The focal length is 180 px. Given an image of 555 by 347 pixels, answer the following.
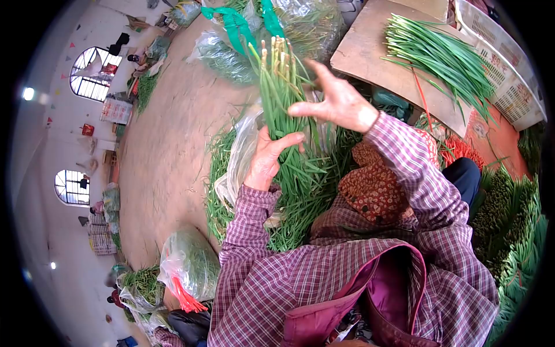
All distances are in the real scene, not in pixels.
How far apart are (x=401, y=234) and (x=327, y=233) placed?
186mm

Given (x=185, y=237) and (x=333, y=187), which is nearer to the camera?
(x=333, y=187)

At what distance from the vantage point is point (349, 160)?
2.190 ft

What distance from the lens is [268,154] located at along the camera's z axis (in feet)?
0.990

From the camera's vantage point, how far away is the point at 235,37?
1.961ft

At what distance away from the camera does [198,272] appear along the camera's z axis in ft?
2.562

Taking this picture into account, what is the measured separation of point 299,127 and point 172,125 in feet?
5.949

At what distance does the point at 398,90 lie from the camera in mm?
340

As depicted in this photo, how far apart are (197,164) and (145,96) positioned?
282.4 centimetres

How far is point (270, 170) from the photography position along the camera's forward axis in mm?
327

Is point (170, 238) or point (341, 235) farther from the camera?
point (170, 238)

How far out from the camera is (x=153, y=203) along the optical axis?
5.435 feet

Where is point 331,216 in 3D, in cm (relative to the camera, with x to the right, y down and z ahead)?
(11.8, 10.0, 40.5)

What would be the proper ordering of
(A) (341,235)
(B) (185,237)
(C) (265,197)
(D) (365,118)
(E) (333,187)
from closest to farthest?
1. (D) (365,118)
2. (C) (265,197)
3. (A) (341,235)
4. (E) (333,187)
5. (B) (185,237)

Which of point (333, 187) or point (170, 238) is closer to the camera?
point (333, 187)

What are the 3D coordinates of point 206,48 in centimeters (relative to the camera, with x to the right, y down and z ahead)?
(-43.8, -72.4, 76.4)

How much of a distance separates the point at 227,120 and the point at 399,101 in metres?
1.053

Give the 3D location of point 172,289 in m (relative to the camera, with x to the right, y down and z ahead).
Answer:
(-0.690, 0.721, 0.782)

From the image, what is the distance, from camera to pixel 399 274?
0.174 metres

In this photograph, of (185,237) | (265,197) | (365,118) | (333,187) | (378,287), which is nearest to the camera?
(378,287)

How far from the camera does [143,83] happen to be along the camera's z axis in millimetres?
2526

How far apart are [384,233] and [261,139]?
1.107ft

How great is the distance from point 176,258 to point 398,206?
982 millimetres
